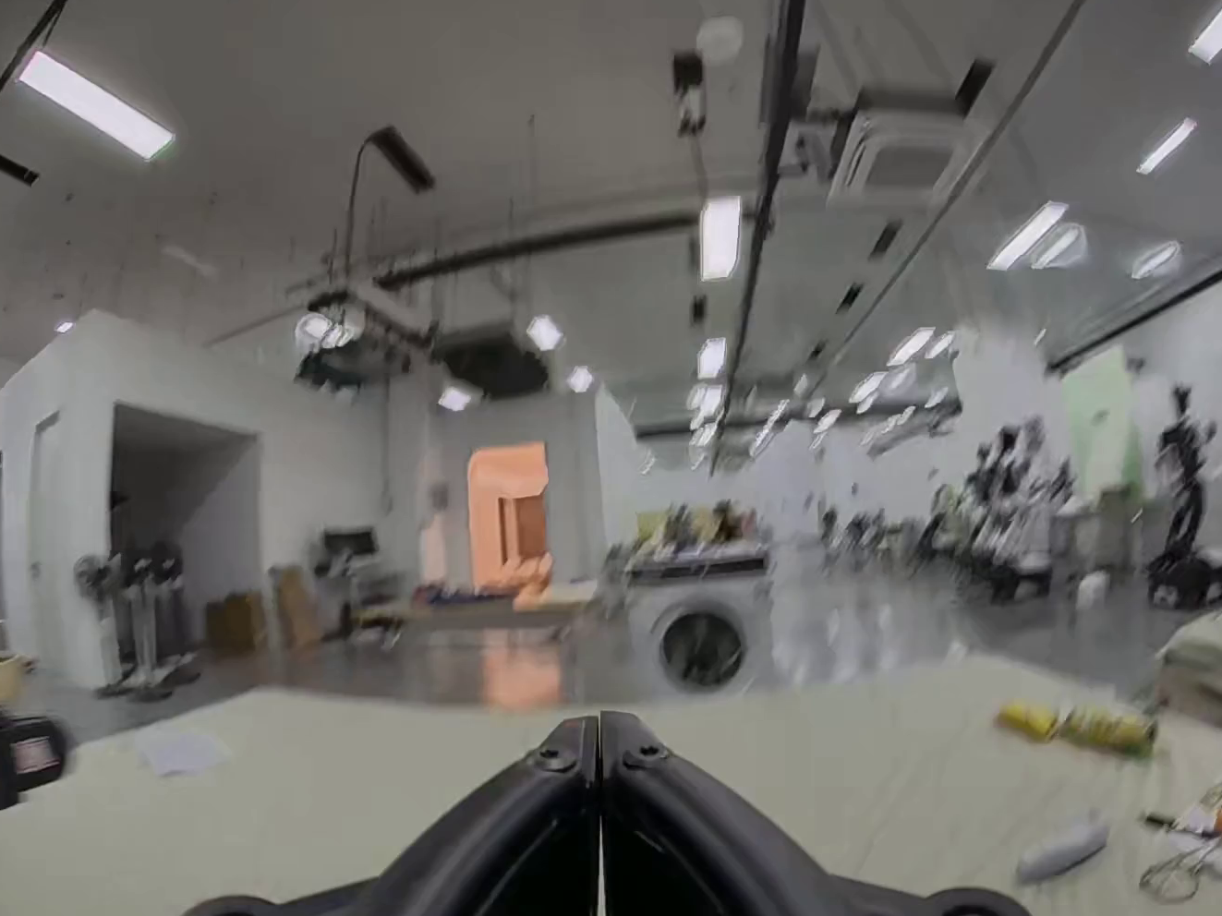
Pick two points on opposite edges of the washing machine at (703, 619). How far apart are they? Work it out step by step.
Actual size ≈ 58.3 cm
Endpoints: (628, 623), (770, 616)
Size in pixels = √((770 - 628)² + (623 - 616)²) = 142 px
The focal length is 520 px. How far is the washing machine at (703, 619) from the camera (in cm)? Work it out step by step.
Distance from the camera = focal length × actual size / size in pixels = 520 × 58.3 / 142 = 213.5 cm
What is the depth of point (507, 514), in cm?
737.4
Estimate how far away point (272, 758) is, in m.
0.788
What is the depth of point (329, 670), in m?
4.034
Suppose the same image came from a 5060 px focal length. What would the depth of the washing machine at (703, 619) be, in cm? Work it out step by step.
Distance from the camera = focal length × actual size / size in pixels = 5060 × 58.3 / 142 = 2077.5 cm
